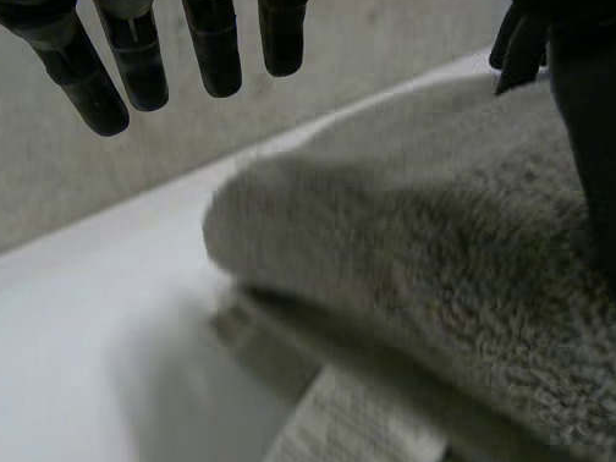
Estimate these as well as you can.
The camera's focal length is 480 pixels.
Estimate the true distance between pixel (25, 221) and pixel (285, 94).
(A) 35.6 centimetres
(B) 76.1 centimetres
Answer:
(A)
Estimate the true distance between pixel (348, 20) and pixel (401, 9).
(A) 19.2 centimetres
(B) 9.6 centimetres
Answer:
(B)
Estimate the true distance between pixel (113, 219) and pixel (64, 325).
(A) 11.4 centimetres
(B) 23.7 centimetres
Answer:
(B)
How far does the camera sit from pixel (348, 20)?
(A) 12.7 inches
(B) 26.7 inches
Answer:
(B)
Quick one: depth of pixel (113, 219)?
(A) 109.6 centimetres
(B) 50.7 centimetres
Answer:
(B)
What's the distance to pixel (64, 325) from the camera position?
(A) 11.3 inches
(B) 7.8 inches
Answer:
(A)
